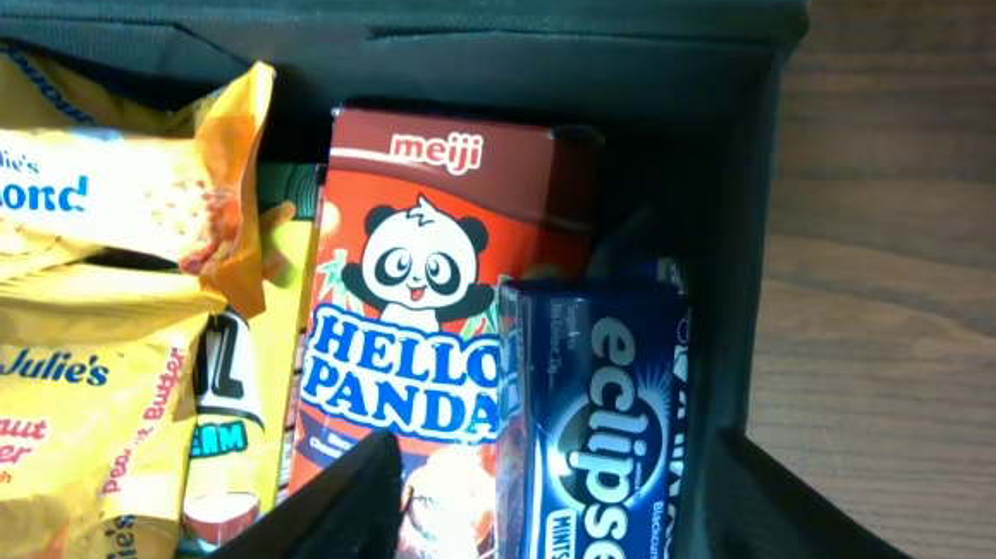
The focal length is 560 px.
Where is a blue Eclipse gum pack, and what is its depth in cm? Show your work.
Position in the image: (590, 449)
Endpoints: (503, 429), (682, 433)
Size in the image = √((682 - 503)² + (433 - 429)²) = 179 px
True size ≈ 3.9 cm
Distance from the camera = focal length · true size / size in the image = 560 · 3.9 / 179 = 12.2 cm
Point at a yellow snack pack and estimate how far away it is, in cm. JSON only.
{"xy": [100, 324], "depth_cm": 13.8}
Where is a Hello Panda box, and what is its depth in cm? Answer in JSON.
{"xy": [456, 215], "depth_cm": 13.5}
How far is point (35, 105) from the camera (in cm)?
12.3
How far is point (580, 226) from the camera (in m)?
0.141
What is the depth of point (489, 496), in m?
0.136
